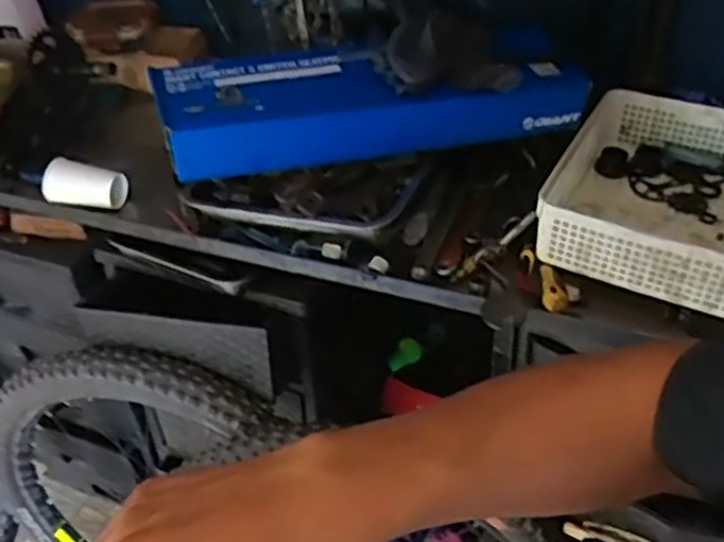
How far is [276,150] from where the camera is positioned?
874 millimetres

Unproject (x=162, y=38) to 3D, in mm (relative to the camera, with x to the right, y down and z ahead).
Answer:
(-322, -376, 1232)

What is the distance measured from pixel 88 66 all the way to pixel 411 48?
1.912 feet

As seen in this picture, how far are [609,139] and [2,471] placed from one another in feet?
3.685

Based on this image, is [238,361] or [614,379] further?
[238,361]

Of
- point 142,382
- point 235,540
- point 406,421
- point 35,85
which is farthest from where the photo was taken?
point 35,85

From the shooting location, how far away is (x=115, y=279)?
1172 mm

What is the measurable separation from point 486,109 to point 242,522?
695 mm

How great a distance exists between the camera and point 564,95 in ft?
3.120

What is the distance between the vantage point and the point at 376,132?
0.898 m

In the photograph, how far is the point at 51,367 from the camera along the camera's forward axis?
3.615 feet

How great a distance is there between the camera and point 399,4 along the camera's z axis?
1.057 meters

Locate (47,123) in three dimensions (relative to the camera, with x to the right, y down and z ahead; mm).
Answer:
(-493, -231, 1192)

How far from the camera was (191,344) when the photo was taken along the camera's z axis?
108.0 centimetres

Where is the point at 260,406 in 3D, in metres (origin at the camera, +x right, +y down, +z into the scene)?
(-0.142, 0.191, 1.067)

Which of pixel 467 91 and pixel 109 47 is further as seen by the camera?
pixel 109 47

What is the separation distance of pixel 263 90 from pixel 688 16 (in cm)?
56.8

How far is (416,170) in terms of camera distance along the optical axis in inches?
36.48

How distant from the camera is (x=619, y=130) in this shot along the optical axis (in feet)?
3.439

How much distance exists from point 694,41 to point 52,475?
153.6cm

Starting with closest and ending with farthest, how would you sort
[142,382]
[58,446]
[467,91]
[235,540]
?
[235,540]
[467,91]
[142,382]
[58,446]

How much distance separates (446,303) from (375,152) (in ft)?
0.657

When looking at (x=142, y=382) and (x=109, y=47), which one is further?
(x=109, y=47)
